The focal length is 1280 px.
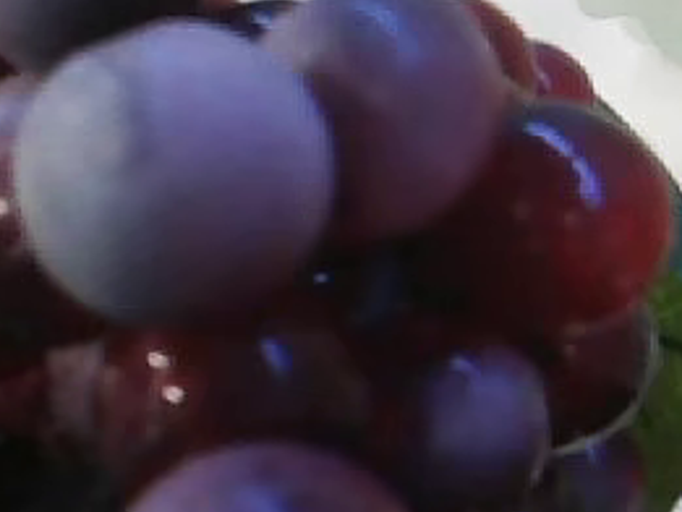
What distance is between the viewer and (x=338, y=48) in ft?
0.29

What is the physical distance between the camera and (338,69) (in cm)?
8.8

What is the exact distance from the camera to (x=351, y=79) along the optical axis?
0.09 metres

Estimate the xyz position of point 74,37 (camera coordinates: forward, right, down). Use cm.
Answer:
(9.6, -2.0, -1.6)

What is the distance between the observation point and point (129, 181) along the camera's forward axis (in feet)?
0.27

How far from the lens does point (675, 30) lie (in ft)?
1.97

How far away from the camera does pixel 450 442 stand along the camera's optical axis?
9.3cm

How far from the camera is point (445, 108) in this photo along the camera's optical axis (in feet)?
0.29

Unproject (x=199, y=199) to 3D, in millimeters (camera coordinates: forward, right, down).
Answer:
(81, -9, -4)

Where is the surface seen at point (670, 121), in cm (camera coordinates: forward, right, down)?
(61.1, 15.9, -6.5)

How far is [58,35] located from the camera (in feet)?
0.32

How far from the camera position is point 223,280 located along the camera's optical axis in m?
0.08
